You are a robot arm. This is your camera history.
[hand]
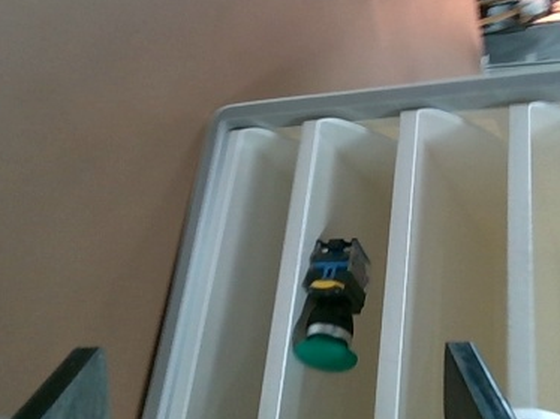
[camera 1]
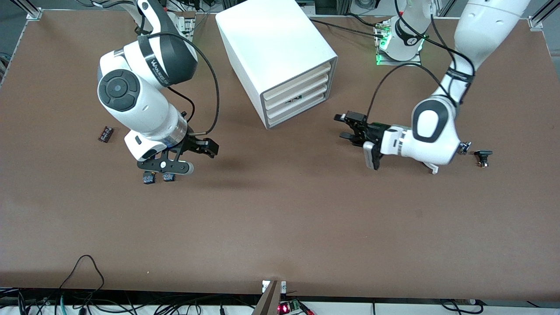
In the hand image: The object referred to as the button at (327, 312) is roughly 8.2 centimetres long.
